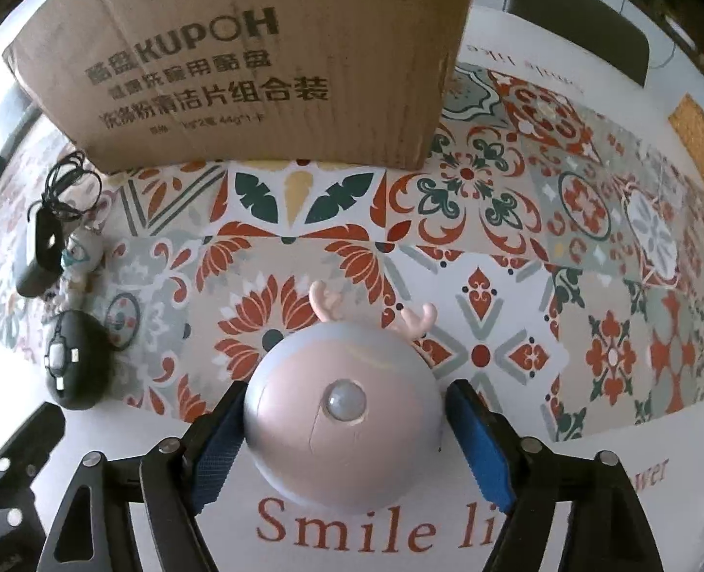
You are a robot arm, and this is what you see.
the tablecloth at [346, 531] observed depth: 9.7 centimeters
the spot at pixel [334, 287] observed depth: 13.2 centimeters
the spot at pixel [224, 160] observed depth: 15.8 centimeters
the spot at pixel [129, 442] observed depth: 10.6 centimeters
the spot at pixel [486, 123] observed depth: 17.1 centimeters
